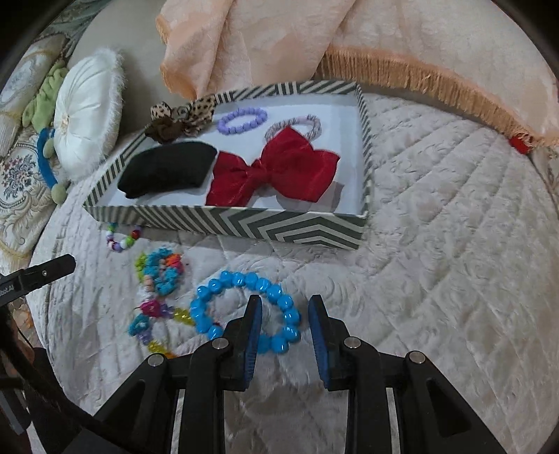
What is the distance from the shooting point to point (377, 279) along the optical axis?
0.412 feet

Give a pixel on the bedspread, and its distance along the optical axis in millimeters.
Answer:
[454,262], 116 millimeters

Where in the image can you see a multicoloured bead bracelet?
(125, 242)

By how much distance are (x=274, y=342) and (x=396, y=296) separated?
3.09 inches

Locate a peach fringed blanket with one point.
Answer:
[384,42]

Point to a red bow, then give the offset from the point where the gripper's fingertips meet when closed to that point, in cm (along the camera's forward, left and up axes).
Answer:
[273, 171], offset (2.8, 0.7, 9.4)

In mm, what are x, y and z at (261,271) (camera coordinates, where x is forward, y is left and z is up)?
(145, 13, -16)

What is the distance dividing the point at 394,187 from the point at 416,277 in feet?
0.26

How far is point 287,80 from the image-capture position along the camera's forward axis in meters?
0.26

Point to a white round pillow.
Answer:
[87, 112]

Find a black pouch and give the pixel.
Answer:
(168, 168)

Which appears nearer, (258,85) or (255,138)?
(255,138)

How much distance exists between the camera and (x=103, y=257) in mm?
193

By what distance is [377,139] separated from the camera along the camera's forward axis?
18.9 centimetres

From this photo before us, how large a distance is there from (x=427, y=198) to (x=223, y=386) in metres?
0.18

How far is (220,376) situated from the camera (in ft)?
0.21

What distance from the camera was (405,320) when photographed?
0.358 feet

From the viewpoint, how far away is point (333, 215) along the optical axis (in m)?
0.11

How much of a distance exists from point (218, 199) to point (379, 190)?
0.428ft

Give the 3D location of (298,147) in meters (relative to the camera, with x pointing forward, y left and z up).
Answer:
(0.162, -0.014, 0.082)

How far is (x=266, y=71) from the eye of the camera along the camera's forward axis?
0.25m

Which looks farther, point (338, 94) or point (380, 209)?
point (338, 94)

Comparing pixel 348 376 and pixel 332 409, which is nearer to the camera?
pixel 348 376
